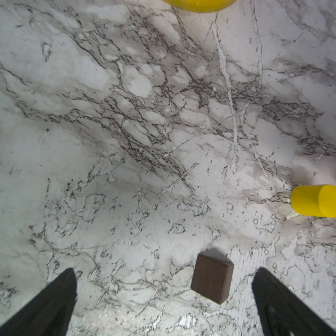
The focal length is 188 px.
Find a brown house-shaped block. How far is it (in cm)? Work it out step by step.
Pixel: (211, 278)
Endpoints: (193, 274), (230, 284)
Size in the image = sqrt((230 - 193)**2 + (284 - 274)**2) = 38 px
Physical size ~ 3.2 cm
Depth = focal length * physical size / size in the image = 188 * 3.2 / 38 = 15.8 cm
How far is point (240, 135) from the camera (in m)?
0.200
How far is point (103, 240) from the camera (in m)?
0.157
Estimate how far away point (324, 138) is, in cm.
22.8
